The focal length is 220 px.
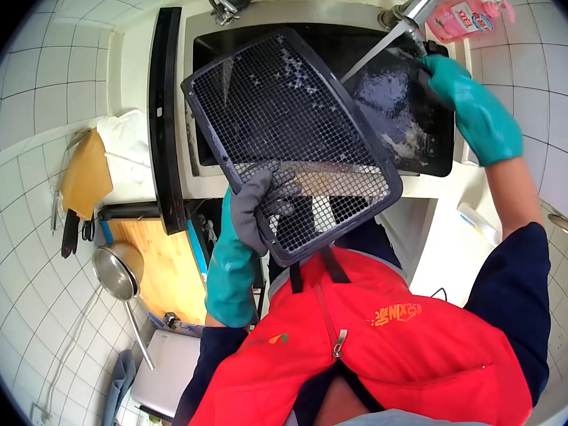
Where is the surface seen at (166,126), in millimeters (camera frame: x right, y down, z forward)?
(-270, -198, 421)

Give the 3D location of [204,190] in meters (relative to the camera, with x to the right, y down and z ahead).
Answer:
(-0.205, -0.060, 0.539)

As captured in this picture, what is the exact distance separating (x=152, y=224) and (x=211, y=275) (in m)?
0.296

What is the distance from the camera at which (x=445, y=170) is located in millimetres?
375

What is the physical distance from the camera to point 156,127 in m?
0.424

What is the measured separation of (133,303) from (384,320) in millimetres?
945

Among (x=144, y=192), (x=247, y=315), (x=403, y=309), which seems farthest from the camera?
(x=144, y=192)

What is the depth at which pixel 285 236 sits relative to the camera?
0.368m

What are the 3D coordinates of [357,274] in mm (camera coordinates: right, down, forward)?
(155, 130, 432)

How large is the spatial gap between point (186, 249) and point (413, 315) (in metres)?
0.551

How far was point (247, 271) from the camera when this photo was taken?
14.75 inches

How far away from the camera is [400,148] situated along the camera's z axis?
1.358ft

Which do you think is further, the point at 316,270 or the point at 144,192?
the point at 144,192

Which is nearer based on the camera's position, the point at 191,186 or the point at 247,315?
the point at 247,315

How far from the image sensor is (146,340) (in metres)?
0.747

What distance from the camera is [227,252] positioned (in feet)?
1.176

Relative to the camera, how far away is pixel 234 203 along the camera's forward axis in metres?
0.345

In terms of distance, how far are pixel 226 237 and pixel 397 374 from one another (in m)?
0.311

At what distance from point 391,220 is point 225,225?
821 millimetres

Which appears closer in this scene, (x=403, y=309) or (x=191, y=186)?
(x=403, y=309)

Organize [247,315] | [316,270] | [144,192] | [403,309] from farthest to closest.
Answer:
[144,192]
[316,270]
[247,315]
[403,309]

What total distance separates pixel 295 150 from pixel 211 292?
0.959ft

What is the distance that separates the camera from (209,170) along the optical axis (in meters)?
0.585
